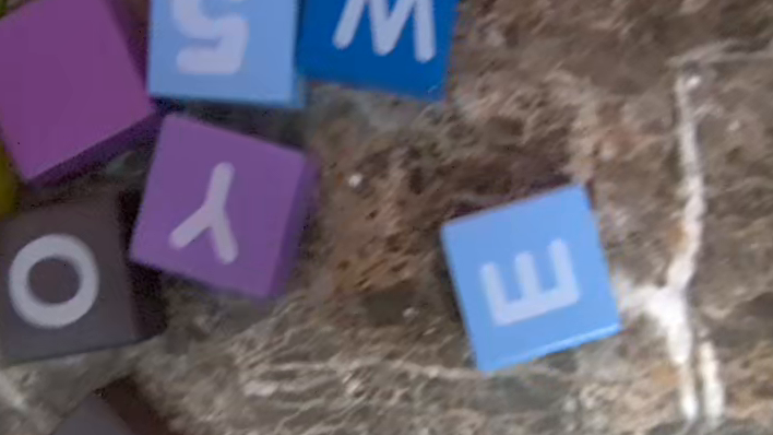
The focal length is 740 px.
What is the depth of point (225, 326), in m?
0.165
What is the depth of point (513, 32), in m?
0.161
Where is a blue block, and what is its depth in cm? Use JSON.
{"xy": [523, 249], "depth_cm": 14.7}
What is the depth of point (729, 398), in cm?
16.2
